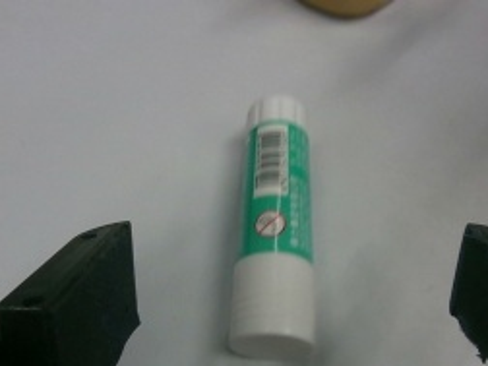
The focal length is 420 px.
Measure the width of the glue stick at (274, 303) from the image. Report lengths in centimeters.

2.2 centimeters

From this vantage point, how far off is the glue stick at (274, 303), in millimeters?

118 millimeters

